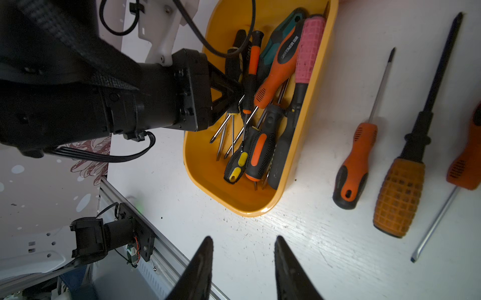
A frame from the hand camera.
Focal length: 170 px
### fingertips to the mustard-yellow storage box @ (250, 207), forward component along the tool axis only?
Something like 0.079 m.

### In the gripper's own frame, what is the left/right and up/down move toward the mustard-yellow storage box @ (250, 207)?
Go 0.009 m to the right and 0.052 m down.

